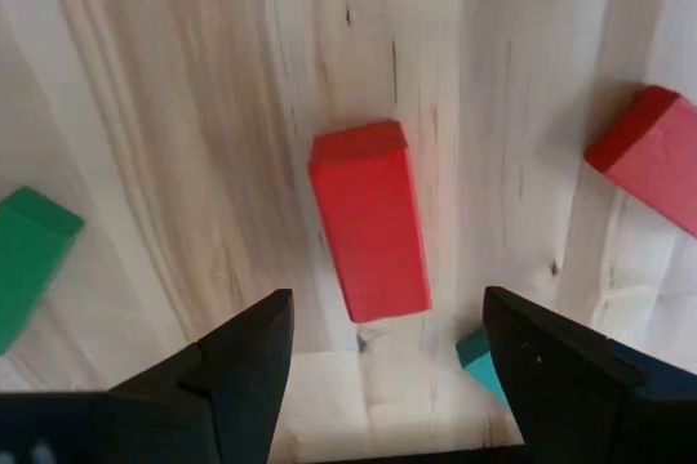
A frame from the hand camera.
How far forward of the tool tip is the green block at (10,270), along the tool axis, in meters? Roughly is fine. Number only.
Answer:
0.05
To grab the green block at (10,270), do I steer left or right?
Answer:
left
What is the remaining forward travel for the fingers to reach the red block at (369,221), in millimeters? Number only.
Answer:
27
